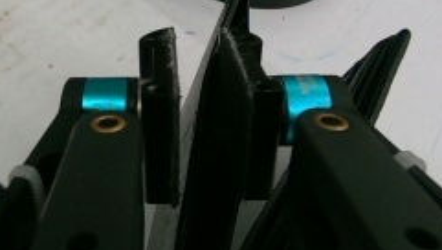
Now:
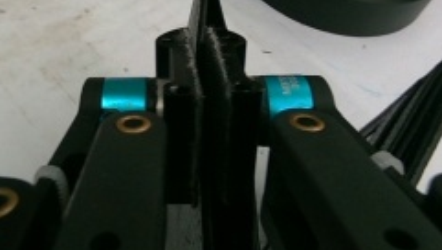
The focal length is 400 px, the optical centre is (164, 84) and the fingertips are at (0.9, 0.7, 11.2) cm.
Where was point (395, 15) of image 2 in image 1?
out of view
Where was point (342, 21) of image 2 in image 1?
out of view
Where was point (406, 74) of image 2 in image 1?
[323, 39]
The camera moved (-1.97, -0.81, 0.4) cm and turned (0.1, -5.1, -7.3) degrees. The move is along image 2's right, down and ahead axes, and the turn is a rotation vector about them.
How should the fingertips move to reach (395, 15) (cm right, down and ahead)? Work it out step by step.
Match in image 1: out of view, so can't triangulate
Depth by eye ≈ 24.3 cm
Right of the camera = (x - centre x) × depth / focal length = (395 - 164) × 24.3 / 400 = 14.0 cm
Down from the camera = (y - centre y) × depth / focal length = (15 - 84) × 24.3 / 400 = -4.2 cm
Offset = (right, down, depth) - fingertips = (14.0, -4.2, 24.3) - (0.9, 0.7, 11.2) = (13.1, -4.9, 13.1) cm
Is that point where the fingertips would close? no
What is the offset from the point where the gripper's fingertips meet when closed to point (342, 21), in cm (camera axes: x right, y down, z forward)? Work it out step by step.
Match in image 1: out of view, so can't triangulate
Depth by eye ≈ 24.4 cm
Right of the camera = (x - centre x) × depth / focal length = (342 - 164) × 24.4 / 400 = 10.9 cm
Down from the camera = (y - centre y) × depth / focal length = (21 - 84) × 24.4 / 400 = -3.8 cm
Offset = (right, down, depth) - fingertips = (10.9, -3.8, 24.4) - (0.9, 0.7, 11.2) = (10.0, -4.5, 13.2) cm
Is that point where the fingertips would close? no
